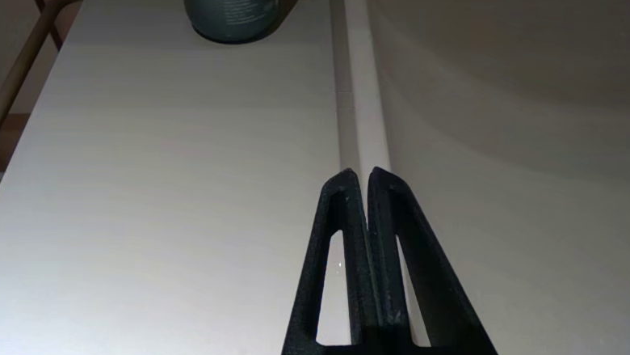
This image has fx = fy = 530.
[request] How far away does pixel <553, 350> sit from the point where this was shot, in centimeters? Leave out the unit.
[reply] 31.0
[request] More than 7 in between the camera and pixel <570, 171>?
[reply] yes
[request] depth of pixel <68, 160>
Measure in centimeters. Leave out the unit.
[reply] 33.8
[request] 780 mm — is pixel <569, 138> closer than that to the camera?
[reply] yes
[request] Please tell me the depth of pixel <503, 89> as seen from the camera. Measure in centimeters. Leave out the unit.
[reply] 45.4
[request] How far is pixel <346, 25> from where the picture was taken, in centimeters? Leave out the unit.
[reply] 35.3
